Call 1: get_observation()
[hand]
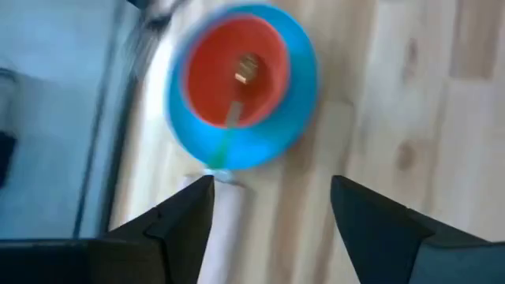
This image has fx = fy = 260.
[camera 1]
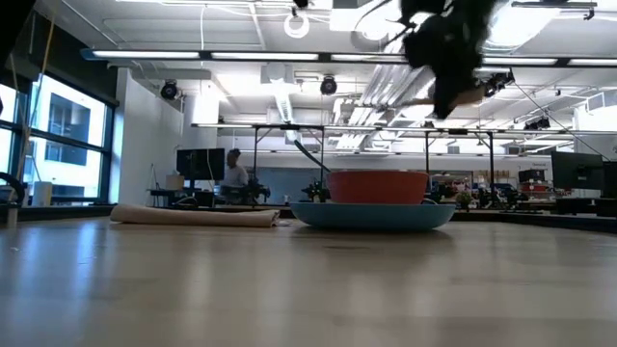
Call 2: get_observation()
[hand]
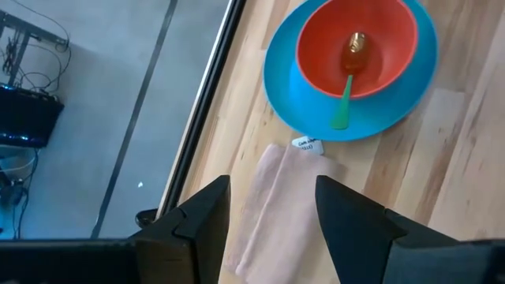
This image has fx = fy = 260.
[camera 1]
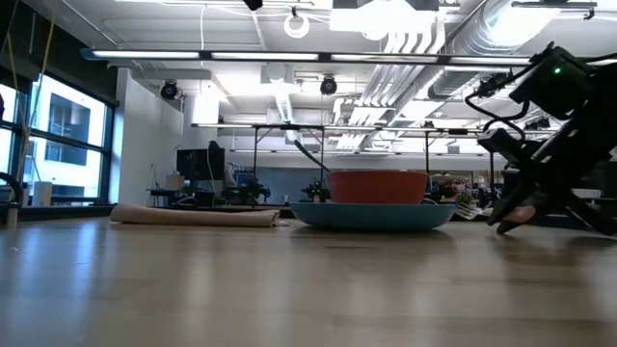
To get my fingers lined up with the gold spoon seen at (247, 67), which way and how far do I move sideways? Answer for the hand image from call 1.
Left: 2.2cm.
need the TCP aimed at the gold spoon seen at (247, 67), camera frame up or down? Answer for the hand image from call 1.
Up.
